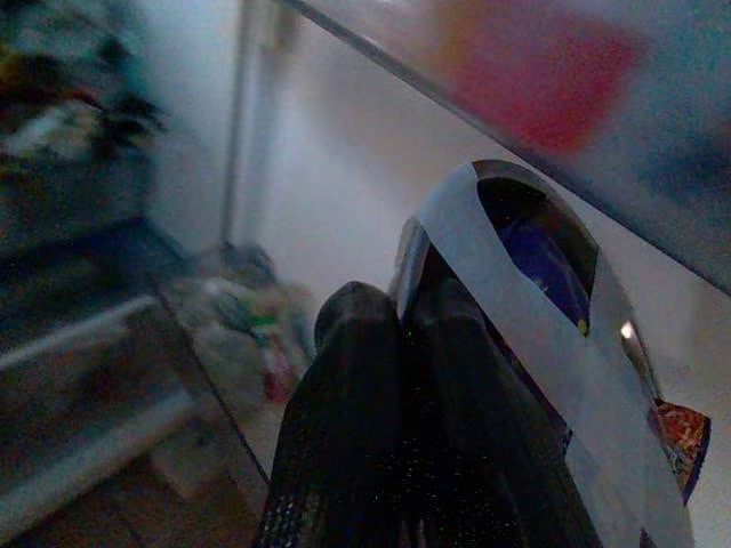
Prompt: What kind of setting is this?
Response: A dim, cluttered indoor space

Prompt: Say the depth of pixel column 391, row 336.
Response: 7.4 cm

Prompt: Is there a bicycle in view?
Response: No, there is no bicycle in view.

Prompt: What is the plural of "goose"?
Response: The plural of "goose" is "geese".

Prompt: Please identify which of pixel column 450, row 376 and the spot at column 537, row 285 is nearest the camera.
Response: pixel column 450, row 376

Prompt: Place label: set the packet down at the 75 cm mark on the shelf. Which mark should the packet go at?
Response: The packet should go at the 75 cm mark.

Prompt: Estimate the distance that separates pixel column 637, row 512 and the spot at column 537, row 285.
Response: 6.2 cm

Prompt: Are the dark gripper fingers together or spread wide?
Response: The dark gripper fingers are close together.

